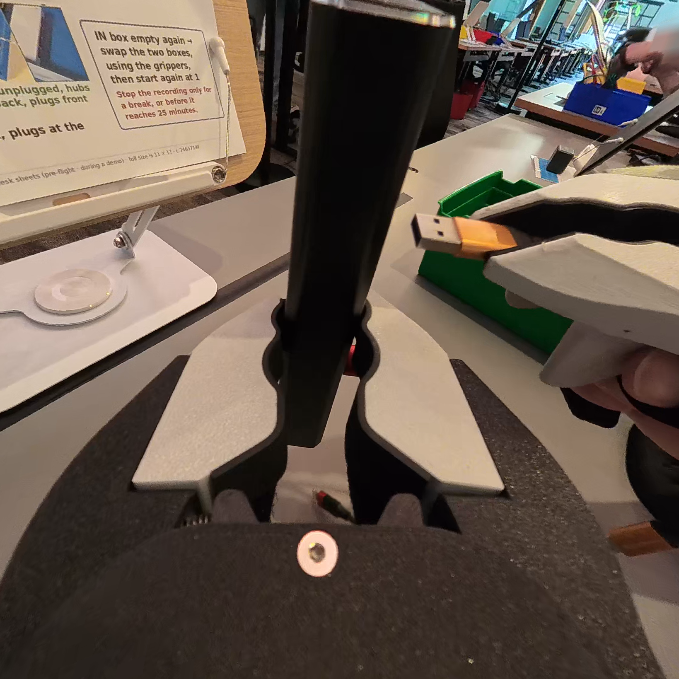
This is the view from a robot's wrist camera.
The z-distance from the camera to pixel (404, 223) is 55.3 cm.
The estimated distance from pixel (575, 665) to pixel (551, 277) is 7.8 cm.
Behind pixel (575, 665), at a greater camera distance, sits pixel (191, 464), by 2.1 cm.
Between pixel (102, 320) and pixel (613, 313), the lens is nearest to pixel (613, 313).
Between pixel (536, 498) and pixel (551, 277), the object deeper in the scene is pixel (551, 277).
